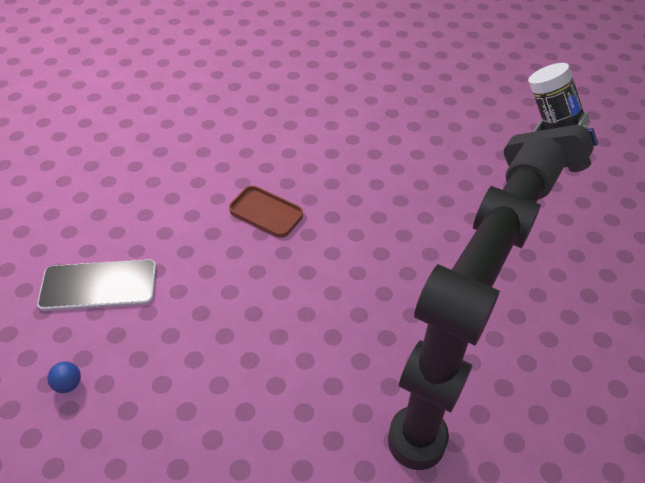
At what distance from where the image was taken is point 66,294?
3.067ft

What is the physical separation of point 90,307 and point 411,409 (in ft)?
1.57

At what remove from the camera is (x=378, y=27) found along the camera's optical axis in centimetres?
139.2

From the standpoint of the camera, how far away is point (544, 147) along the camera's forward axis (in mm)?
785

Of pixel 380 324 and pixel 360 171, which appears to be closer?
pixel 380 324

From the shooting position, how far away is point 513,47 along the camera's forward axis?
4.431 ft

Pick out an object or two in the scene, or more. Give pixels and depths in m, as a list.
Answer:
- phone (97, 285): 0.945 m
- tray (266, 211): 1.048 m

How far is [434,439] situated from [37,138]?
33.28 inches

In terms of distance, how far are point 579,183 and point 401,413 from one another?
1.776 ft

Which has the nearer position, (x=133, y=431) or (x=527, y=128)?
(x=133, y=431)

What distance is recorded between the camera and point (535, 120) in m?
1.20

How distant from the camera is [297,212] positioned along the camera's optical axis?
1047 mm

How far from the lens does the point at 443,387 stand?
25.56 inches

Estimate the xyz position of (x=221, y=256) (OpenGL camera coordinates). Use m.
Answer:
(-0.152, -0.022, -0.992)

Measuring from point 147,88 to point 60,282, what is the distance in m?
0.46

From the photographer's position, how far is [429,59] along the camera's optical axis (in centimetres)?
132.1

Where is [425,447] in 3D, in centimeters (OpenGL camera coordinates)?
(11.9, -24.0, -76.7)

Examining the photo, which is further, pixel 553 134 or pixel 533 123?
pixel 533 123
